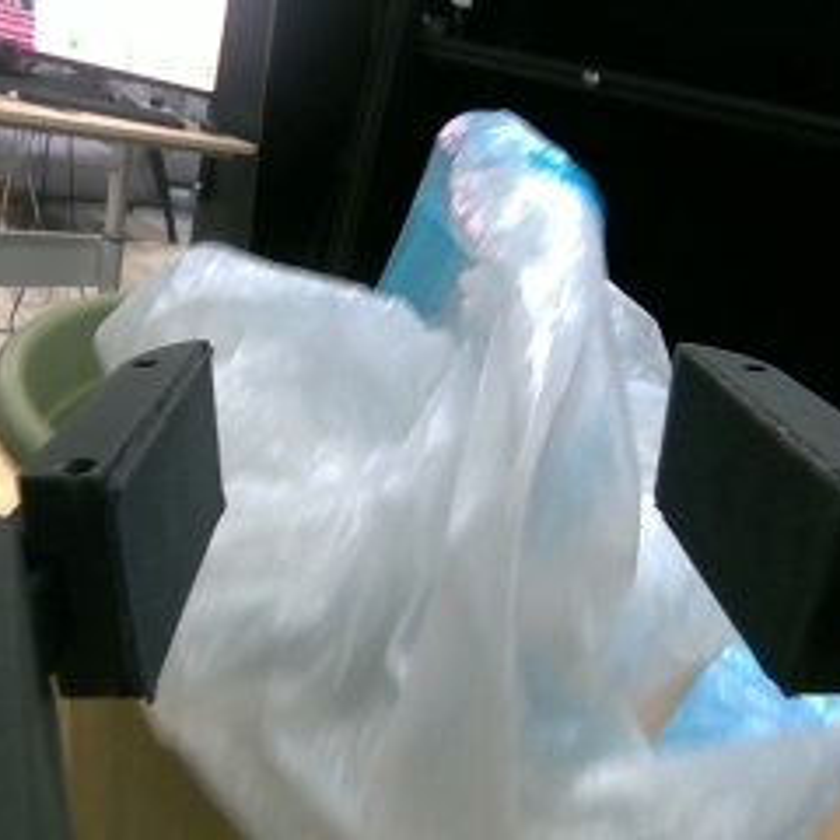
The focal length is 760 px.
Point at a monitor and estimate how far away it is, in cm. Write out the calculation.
Pixel: (138, 40)
Edges: (5, 47), (218, 47)
Size in pixels = 218 - 5 = 213 px
Physical size ~ 48.9 cm
Distance from the camera = focal length * physical size / size in pixels = 760 * 48.9 / 213 = 174.5 cm
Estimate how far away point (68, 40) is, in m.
1.746
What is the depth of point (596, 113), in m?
1.355
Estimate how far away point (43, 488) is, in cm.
7.5
